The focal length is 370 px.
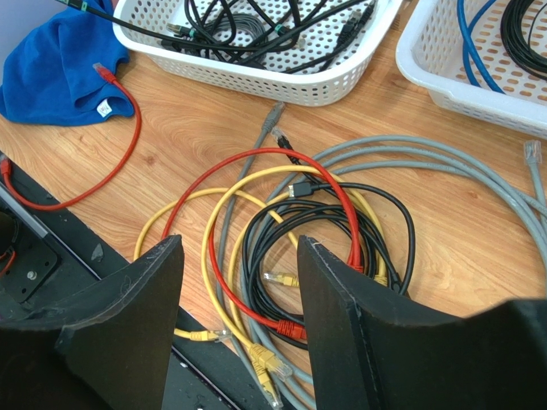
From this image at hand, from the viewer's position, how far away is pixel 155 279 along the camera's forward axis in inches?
3.96

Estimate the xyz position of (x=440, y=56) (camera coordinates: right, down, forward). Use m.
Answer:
(0.176, -0.158, 0.405)

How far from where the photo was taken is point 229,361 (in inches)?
14.02

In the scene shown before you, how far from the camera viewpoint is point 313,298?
0.375 ft

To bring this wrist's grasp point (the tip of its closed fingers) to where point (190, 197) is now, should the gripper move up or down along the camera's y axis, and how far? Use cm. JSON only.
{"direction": "up", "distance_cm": 2.6}

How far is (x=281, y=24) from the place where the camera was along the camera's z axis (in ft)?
1.593

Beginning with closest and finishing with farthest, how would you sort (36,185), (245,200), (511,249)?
(511,249) < (245,200) < (36,185)

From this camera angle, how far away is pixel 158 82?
0.529 m

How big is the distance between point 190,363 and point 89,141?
1.128 ft

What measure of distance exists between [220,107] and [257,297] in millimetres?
260

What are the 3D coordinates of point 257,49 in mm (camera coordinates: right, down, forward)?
(-22, -196, 463)

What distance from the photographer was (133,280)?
0.094 m

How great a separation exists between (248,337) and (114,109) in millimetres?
366

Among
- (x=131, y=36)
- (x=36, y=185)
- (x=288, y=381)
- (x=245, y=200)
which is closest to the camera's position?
(x=288, y=381)

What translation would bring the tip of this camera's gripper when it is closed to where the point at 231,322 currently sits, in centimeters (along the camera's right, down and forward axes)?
(-2.7, 9.7, 20.7)

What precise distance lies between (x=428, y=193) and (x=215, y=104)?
285 mm

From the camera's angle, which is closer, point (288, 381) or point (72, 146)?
point (288, 381)

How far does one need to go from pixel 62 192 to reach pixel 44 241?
7.3cm

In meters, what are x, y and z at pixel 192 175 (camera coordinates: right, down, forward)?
(-0.101, -0.037, 0.451)

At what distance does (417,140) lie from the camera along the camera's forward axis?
39.1 centimetres

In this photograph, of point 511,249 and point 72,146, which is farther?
point 72,146

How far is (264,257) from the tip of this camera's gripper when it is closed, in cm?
24.6

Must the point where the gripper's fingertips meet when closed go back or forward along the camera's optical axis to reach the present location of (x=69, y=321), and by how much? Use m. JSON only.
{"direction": "back", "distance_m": 0.087}

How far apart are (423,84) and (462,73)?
13.0 cm

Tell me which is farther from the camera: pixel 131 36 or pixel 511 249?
pixel 131 36

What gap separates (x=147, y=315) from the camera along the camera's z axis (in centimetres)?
9.3

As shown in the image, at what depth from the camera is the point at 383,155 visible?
414mm
